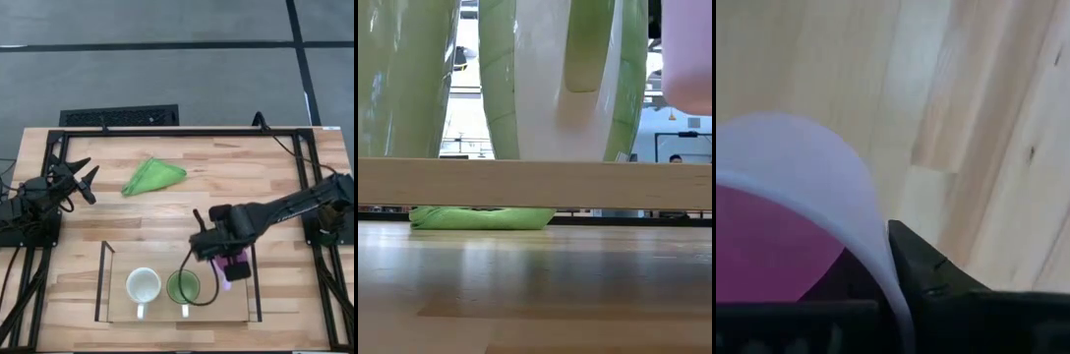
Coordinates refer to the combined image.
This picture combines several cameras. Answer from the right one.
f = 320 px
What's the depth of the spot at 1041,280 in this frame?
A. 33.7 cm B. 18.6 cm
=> A.
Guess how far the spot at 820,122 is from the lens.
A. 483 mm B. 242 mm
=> B.
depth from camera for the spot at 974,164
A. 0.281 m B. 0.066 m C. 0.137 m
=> A.
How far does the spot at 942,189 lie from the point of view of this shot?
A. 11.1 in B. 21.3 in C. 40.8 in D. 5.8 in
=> A.
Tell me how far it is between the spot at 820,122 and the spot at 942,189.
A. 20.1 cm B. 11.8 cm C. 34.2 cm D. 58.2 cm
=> B.
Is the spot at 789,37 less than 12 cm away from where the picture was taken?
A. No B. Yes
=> A.
